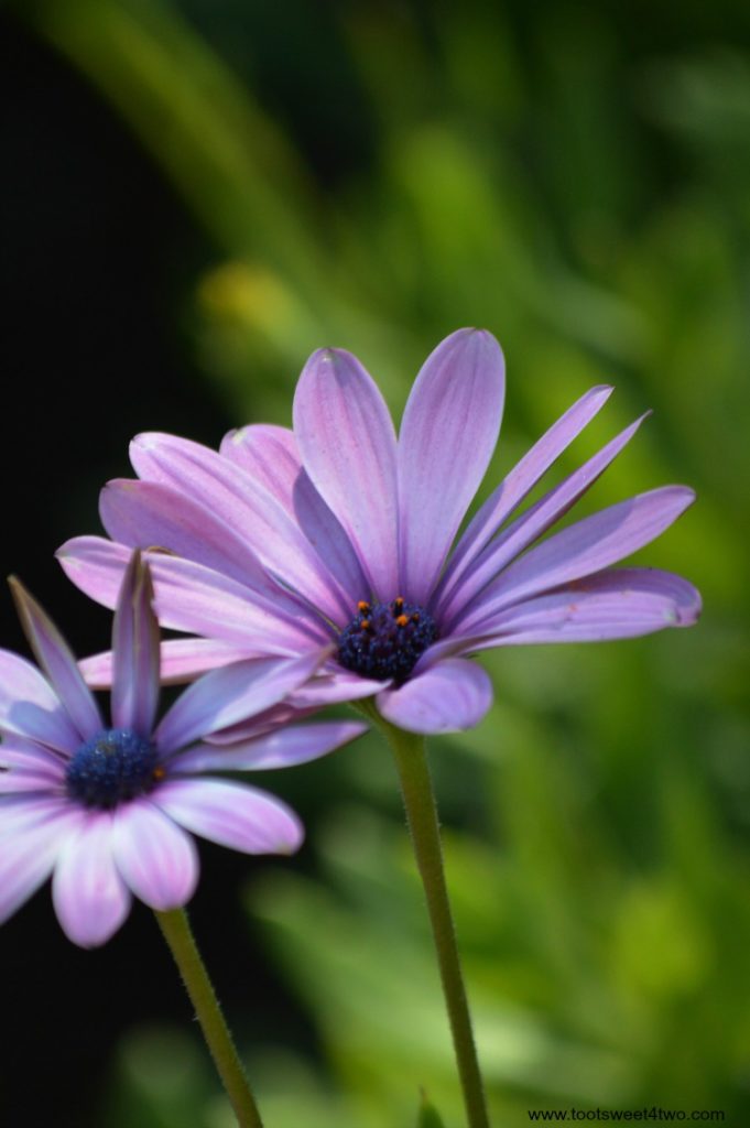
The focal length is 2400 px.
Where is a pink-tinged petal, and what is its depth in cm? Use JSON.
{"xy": [446, 449], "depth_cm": 24.0}
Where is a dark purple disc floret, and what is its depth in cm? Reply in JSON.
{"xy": [386, 640], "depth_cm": 23.3}
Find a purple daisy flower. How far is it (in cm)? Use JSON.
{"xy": [383, 542], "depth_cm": 24.3}
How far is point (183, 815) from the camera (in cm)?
20.2
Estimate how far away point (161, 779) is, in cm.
21.5
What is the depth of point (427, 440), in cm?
24.0
